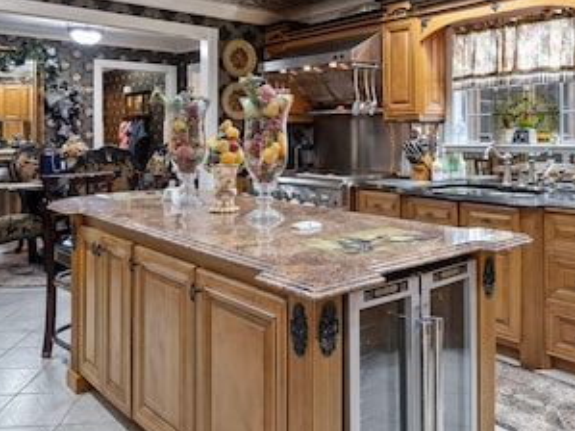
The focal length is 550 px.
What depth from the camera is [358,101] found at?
477 centimetres

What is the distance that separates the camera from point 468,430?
2.02 meters

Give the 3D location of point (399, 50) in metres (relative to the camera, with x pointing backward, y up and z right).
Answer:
(-4.40, 1.37, 0.94)

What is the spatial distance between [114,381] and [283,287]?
1613 millimetres

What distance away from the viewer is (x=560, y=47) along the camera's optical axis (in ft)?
11.9

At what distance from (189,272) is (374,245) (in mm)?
666

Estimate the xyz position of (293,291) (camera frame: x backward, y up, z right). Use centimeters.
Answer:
(-138, -18, 2)

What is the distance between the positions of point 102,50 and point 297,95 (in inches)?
161

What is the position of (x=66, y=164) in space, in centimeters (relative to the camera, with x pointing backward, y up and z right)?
(-688, 64, -255)

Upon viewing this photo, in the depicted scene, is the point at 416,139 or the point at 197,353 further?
the point at 416,139

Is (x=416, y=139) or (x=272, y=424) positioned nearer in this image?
(x=272, y=424)

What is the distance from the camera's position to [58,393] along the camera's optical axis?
10.5 feet

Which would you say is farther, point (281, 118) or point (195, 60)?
point (195, 60)

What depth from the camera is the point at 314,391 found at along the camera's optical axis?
155cm

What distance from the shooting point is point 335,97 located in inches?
205

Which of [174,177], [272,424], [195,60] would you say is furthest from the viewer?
[195,60]

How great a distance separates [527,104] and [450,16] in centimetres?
91

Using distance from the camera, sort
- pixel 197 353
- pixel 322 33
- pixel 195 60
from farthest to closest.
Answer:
pixel 195 60
pixel 322 33
pixel 197 353

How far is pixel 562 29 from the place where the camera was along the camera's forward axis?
11.8 ft

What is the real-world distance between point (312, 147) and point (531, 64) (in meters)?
2.48

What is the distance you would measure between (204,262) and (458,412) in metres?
1.04

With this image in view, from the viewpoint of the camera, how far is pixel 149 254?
233cm

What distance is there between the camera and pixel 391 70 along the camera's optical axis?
4.48 metres
